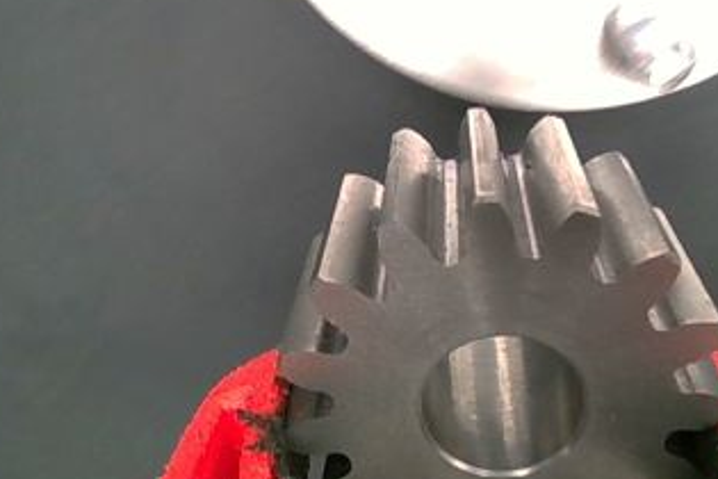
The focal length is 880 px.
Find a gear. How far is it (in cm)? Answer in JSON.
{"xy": [498, 375], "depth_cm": 9.1}
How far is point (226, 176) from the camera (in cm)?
20.5
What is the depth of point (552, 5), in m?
0.183
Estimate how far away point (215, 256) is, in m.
0.212
